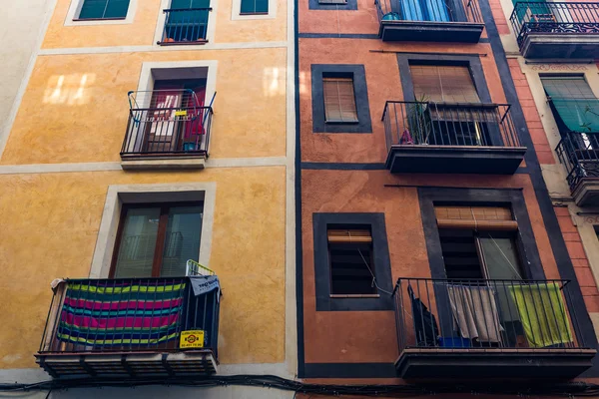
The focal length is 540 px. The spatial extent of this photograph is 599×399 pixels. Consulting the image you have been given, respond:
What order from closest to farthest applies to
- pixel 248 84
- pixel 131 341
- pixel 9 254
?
1. pixel 131 341
2. pixel 9 254
3. pixel 248 84

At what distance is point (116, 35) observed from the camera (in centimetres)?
1287

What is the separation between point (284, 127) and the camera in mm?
11266

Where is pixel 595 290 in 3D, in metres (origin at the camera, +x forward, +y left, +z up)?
(9.47, -5.21, -1.61)

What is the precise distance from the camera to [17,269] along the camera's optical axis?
9.66 m

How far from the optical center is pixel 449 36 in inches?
501

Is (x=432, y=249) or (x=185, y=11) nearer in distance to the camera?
(x=432, y=249)

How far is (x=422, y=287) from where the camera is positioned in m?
9.35

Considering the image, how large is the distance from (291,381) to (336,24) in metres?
8.52

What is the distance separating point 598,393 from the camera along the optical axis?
8438mm

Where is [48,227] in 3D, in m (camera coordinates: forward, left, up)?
(10.10, 4.71, -0.53)

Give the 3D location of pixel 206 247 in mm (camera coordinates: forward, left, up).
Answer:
(9766, 1694, -879)

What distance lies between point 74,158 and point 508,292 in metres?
8.69

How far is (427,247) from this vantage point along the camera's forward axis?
986 cm

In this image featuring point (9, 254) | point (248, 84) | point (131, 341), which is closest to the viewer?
point (131, 341)

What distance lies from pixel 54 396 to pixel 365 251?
5.72 metres

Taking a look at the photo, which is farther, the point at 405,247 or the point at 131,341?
the point at 405,247

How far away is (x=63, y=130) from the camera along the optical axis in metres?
11.4

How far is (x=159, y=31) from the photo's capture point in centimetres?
1294

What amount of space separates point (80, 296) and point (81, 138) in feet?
13.1

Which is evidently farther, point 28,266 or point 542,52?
point 542,52

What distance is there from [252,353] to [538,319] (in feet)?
15.5

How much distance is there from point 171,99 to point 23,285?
5.12 metres
